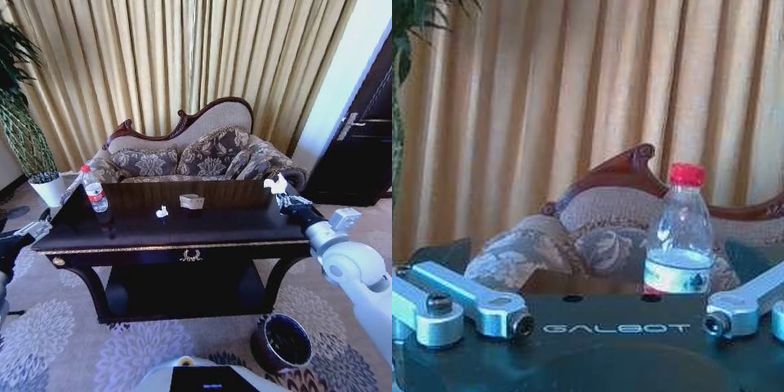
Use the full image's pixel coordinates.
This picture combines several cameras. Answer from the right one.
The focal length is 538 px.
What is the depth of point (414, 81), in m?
2.618
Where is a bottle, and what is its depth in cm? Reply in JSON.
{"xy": [679, 237], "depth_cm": 49.7}
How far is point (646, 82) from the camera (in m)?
2.473
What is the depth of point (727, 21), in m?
2.380
